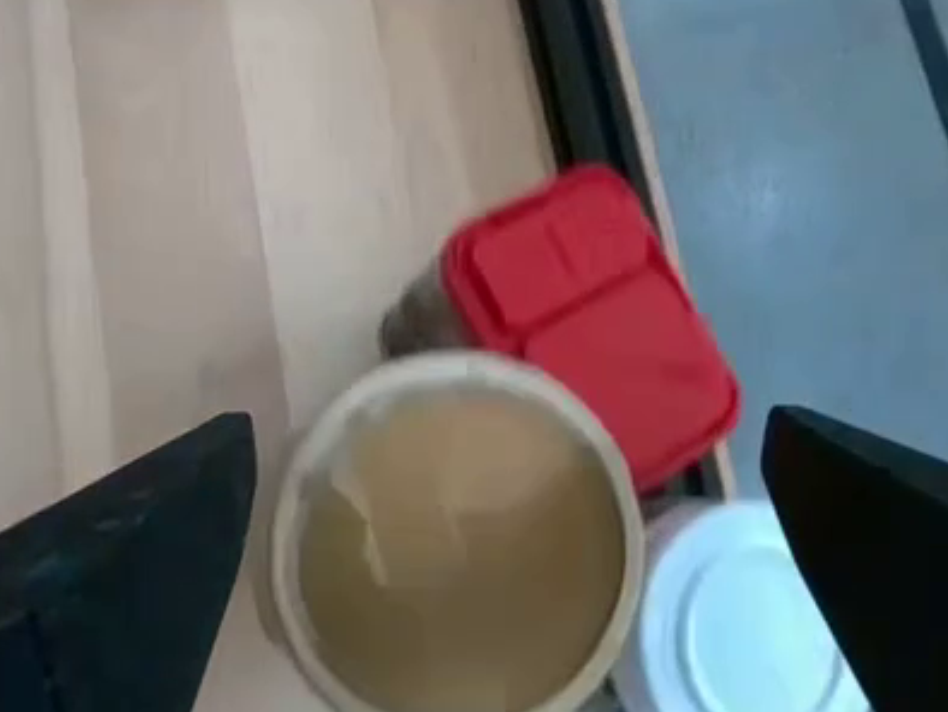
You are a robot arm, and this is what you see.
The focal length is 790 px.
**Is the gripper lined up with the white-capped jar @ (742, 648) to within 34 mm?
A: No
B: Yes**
A

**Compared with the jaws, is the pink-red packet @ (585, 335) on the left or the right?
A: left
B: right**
B

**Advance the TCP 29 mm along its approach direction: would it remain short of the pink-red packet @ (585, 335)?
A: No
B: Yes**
B

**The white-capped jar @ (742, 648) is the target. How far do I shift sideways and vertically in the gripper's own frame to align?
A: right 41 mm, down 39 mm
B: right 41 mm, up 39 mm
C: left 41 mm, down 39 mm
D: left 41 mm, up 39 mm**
A

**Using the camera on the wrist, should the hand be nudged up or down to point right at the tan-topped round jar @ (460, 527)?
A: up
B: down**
B

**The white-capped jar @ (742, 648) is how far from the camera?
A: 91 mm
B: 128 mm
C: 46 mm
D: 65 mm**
B

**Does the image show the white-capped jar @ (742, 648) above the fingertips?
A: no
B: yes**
A

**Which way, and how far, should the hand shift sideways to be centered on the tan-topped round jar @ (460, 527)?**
Left 6 mm.

